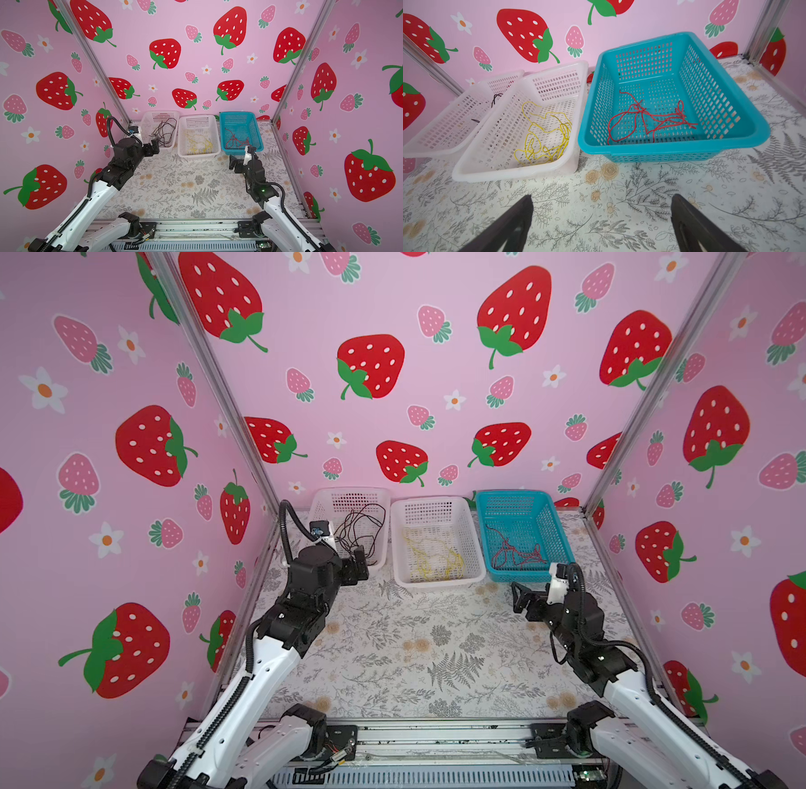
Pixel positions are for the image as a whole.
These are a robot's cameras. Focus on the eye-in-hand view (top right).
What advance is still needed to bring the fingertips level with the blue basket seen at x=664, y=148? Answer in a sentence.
Along the tool axis, the blue basket seen at x=664, y=148 sits beyond the tool tip by 0.094 meters.
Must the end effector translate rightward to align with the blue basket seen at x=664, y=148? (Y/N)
Y
